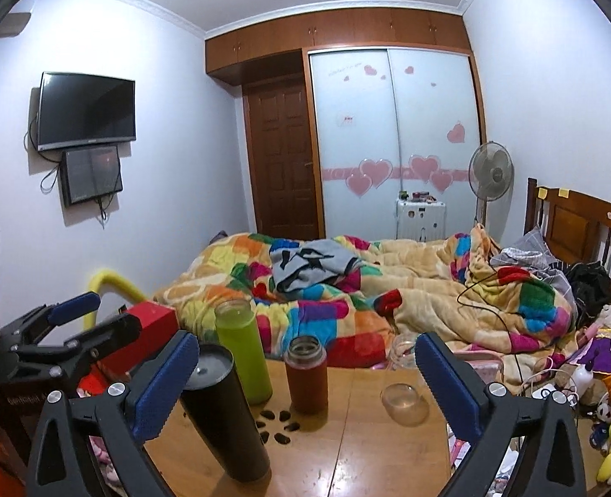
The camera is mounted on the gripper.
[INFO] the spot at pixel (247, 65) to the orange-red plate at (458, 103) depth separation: Not found.
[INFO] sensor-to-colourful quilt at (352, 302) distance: 74.5 cm.
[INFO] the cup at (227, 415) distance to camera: 18.4 cm.
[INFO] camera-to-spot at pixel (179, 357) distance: 9.2 cm.
